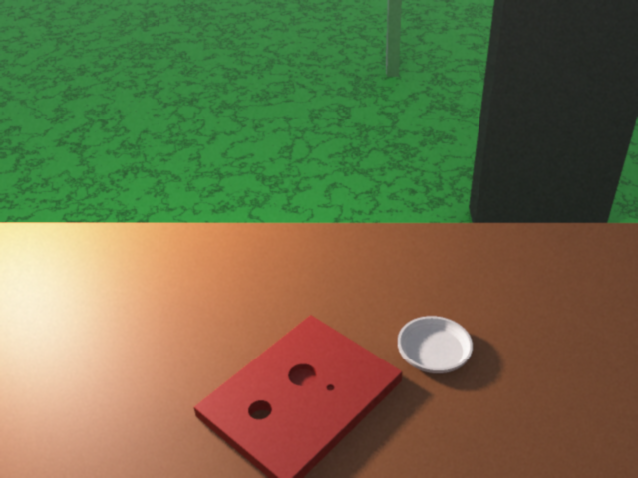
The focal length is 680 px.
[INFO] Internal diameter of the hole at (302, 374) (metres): 0.028
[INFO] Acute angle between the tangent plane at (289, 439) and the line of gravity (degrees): 90
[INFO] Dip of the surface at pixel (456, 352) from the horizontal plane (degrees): 0
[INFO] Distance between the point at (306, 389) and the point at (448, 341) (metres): 0.159
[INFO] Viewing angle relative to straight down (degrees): 52
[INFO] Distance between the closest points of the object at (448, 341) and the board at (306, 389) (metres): 0.016
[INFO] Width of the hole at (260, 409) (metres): 0.022
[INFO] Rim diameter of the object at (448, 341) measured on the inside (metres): 0.069
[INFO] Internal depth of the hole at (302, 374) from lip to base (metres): 0.008
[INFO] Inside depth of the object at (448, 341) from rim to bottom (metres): 0.010
